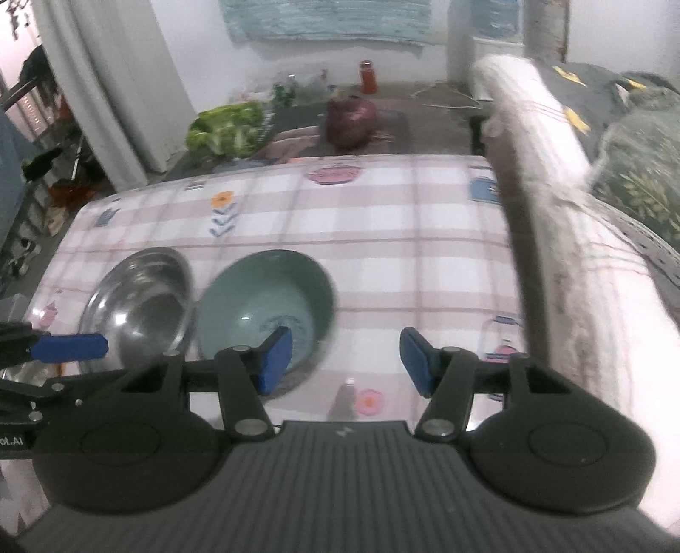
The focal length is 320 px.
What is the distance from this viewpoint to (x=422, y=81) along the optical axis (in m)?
1.694

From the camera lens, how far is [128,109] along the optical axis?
47.94 inches

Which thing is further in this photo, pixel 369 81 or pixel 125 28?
pixel 369 81

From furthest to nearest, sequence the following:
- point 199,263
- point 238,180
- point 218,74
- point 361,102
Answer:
point 218,74, point 361,102, point 238,180, point 199,263

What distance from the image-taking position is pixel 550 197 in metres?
0.255

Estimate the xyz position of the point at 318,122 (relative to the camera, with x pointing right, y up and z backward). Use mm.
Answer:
(-54, 287, -626)

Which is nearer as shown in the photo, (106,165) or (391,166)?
(391,166)

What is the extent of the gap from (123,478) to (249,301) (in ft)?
0.773

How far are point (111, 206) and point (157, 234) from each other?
0.706 feet

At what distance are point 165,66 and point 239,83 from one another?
2.087ft

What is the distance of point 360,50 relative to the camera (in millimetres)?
1601

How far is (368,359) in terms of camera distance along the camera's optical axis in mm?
247

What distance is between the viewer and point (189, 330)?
24.8 centimetres

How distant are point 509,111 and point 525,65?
0.210 meters

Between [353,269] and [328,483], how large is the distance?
26.7cm

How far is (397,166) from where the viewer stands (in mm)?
401

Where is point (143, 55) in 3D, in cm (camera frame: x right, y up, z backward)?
(-104.4, 106.0, -114.9)

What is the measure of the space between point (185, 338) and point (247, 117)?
19.15 inches

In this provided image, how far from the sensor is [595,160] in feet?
0.898

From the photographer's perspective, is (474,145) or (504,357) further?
(474,145)

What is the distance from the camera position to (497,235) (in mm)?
307

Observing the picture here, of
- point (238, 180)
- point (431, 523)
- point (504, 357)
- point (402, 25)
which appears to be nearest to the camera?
point (431, 523)

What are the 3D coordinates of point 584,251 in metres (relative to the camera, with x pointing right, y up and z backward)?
(0.197, 0.006, -0.206)
